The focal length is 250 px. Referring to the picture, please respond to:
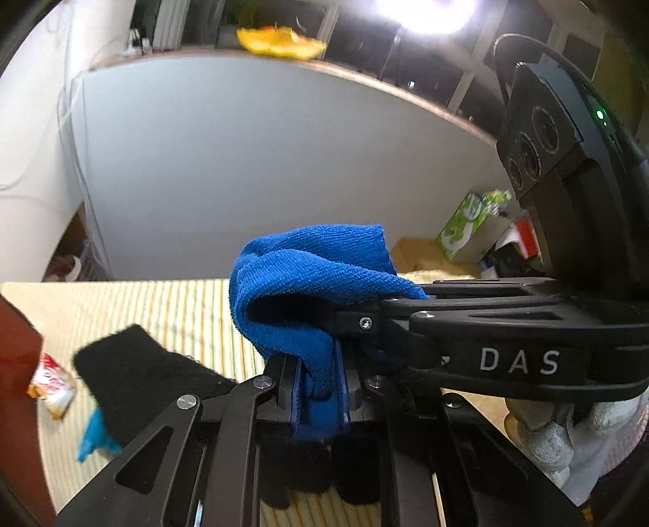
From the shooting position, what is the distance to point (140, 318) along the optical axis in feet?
0.638

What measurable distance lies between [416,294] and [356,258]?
41 millimetres

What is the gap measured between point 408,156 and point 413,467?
66.0cm

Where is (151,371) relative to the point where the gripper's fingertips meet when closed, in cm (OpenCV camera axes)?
(-12.2, 3.8, 1.0)

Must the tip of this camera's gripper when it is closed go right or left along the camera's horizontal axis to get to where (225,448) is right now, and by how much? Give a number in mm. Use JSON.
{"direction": "left", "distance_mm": 23}

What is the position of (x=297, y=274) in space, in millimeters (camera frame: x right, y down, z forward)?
(-8, 2, 91)

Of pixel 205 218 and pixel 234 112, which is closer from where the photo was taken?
pixel 234 112

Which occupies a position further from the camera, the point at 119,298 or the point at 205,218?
the point at 205,218

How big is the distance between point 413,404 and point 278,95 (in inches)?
20.32

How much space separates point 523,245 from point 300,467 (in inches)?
38.62

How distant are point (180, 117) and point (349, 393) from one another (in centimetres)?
53.5

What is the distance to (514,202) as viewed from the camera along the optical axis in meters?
0.744

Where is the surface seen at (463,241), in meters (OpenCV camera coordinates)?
(0.496, -0.099, 0.767)

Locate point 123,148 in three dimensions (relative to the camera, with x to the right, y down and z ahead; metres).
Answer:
(-0.424, -0.262, 0.364)

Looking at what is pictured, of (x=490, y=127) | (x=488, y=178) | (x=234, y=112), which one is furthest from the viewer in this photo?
(x=490, y=127)

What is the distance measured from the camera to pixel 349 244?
0.423 feet

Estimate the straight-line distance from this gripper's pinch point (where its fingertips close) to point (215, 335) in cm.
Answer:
12.8

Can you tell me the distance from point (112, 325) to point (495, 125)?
2129 millimetres

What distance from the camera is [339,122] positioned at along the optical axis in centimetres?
47.0

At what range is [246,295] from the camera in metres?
0.091

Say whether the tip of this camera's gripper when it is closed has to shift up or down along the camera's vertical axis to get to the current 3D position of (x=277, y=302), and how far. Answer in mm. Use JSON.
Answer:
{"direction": "up", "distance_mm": 21}

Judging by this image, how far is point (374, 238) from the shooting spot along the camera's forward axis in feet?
0.435

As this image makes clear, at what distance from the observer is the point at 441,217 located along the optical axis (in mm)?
787

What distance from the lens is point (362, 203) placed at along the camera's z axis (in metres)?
0.665

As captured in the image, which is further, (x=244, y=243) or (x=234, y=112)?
(x=244, y=243)

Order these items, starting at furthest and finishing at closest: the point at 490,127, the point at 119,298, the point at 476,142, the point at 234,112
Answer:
the point at 490,127 → the point at 476,142 → the point at 234,112 → the point at 119,298

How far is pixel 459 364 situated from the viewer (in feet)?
0.180
